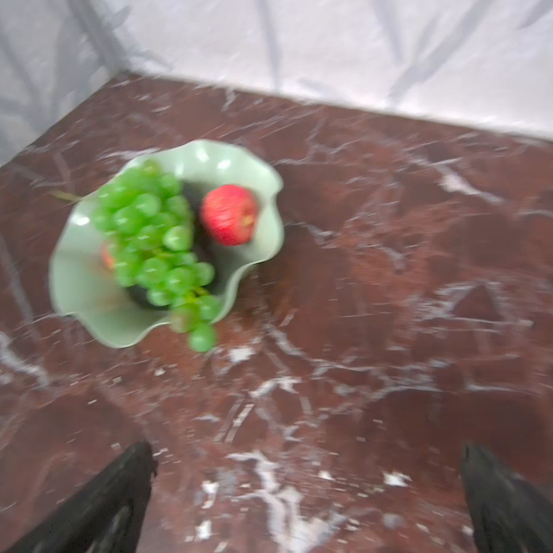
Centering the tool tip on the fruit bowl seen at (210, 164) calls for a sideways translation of 10.3 cm left.
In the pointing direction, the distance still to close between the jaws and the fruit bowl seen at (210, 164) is 31.9 cm.
